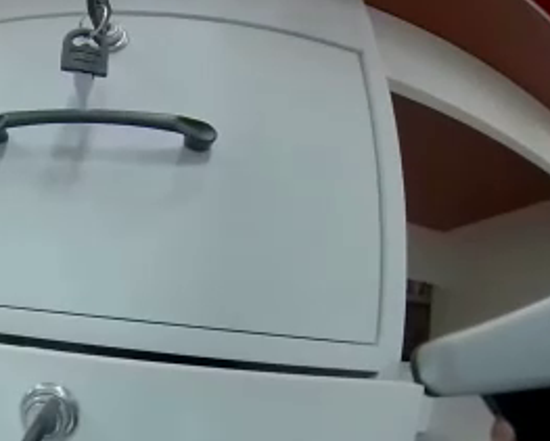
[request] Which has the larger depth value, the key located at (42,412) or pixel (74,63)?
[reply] pixel (74,63)
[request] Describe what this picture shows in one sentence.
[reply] A close, tilted view of a pale cabinet with a curved handle and a key hanging at a lock near the top, with part of a light-coloured object reaching in from the right.
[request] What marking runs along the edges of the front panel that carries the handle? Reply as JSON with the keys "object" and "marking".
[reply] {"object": "front panel", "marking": "thin border line near the edges"}
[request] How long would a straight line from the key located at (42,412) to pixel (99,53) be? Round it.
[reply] ~16 centimeters
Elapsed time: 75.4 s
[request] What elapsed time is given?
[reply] 75.4 s
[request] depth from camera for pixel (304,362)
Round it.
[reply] ~14 centimeters
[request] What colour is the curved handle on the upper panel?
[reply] Dark grey
